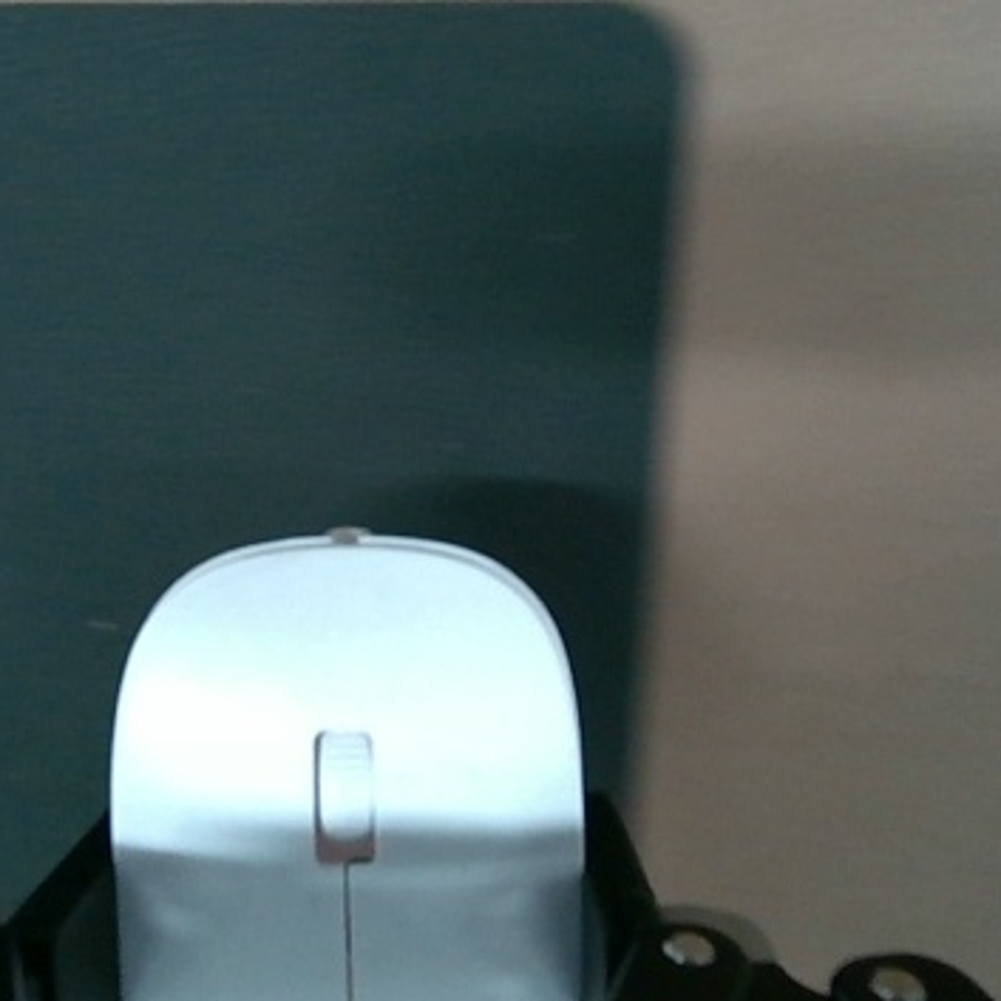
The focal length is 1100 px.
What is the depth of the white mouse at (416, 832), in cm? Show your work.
Actual size ≈ 5.4 cm
Endpoints: (114, 832), (582, 832)
Size in pixels = 582 − 114 = 468 px
Distance = focal length × actual size ÷ size in pixels = 1100 × 5.4 ÷ 468 = 12.7 cm
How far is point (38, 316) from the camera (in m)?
0.171
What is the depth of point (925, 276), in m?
0.155
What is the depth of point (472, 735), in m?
0.123
